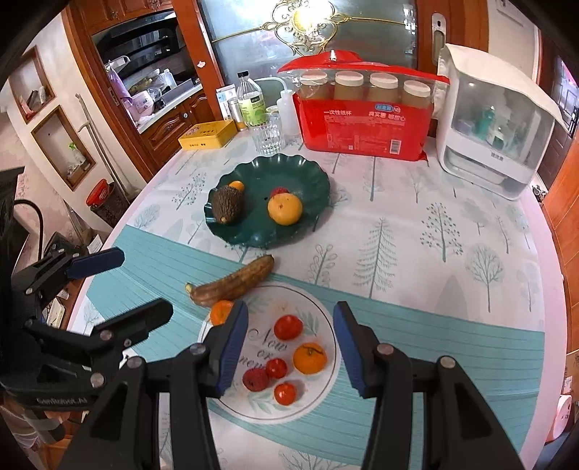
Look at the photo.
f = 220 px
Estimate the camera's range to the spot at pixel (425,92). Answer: I'd estimate 27.3 centimeters.
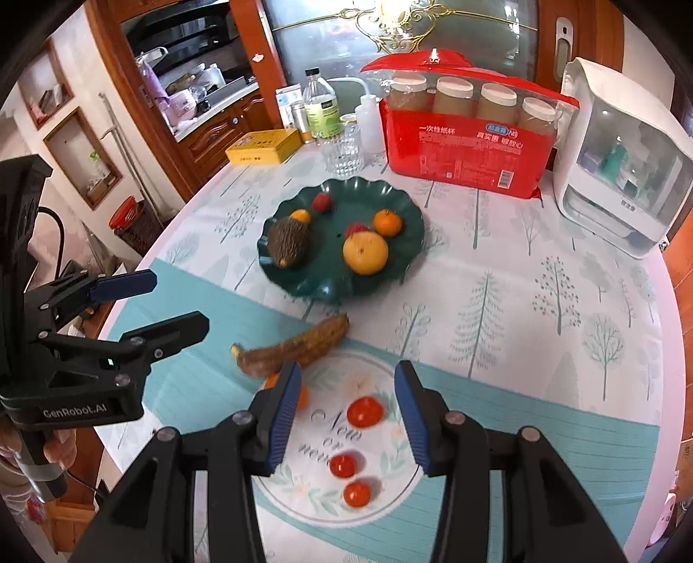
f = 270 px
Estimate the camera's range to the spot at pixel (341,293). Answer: I'd estimate 31.7 centimeters.
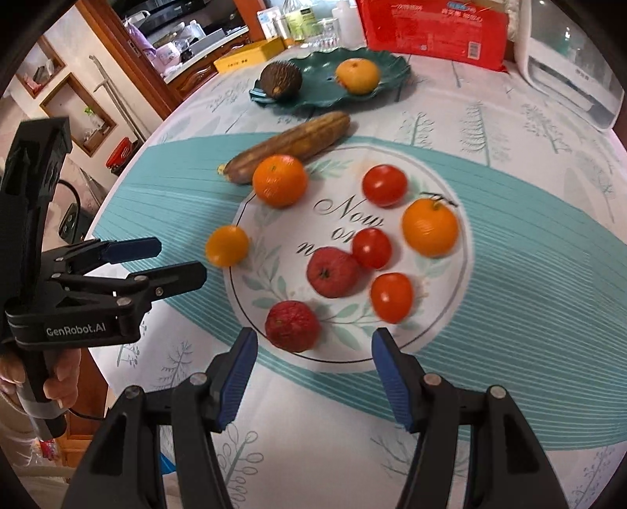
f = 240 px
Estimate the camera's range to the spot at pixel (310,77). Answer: I'd estimate 29.5 centimeters.
